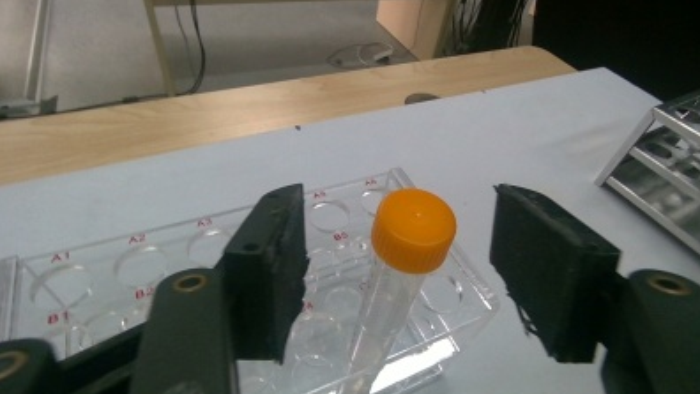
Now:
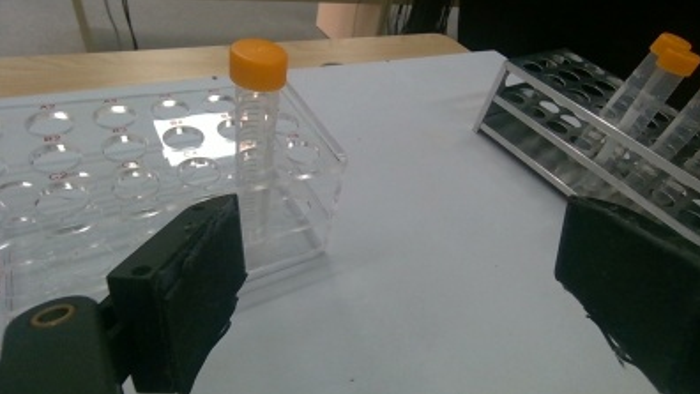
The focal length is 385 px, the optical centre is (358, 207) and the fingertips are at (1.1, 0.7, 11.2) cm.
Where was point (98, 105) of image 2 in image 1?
[191, 229]
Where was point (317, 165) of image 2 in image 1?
[461, 315]
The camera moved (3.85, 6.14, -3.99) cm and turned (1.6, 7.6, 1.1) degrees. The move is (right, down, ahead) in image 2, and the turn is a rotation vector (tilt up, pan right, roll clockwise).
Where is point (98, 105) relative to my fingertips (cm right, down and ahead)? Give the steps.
In image 1: (191, 229)
Lens distortion: small
With the camera's turn undone = (191, 229) rotated by (-1.6, -7.6, -1.1) degrees = (126, 246)
Parallax in y = 246 - 105 = 141 px
Pixels from centre = 246 - 207 = 39 px
Depth = (focal length * move down - pixels from centre * move ahead) / parallax = (385 * 6.14 - 39 * (-3.99)) / 141 = (2363.9 - (-155.61)) / 141 = 2519.51 / 141 = 17.9 cm
Right of the camera ≈ -12.3 cm
Down from the camera ≈ -4.8 cm
Offset = (right, down, depth) - fingertips = (-12.3, -4.8, 17.9) - (1.1, 0.7, 11.2) = (-13.4, -5.5, 6.7) cm
Between the fingers? no
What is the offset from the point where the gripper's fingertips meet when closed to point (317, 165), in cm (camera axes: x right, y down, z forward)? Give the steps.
In image 1: (461, 315)
Lens distortion: small
With the camera's turn undone = (461, 315) rotated by (-1.6, -7.6, -1.1) degrees = (411, 322)
Parallax in y = 322 - 165 = 157 px
Pixels from centre = 322 - 207 = 115 px
Depth = (focal length * move down - pixels from centre * move ahead) / parallax = (385 * 6.14 - 115 * (-3.99)) / 157 = (2363.9 - (-458.85)) / 157 = 2822.75 / 157 = 18.0 cm
Right of the camera = (x - centre x) * depth / focal length = (317 - 358) * 18.0 / 385 = -1.9 cm
Down from the camera = (y - centre y) * depth / focal length = (165 - 207) * 18.0 / 385 = -2.0 cm
Offset = (right, down, depth) - fingertips = (-1.9, -2.0, 18.0) - (1.1, 0.7, 11.2) = (-3.0, -2.7, 6.8) cm
Between the fingers? no
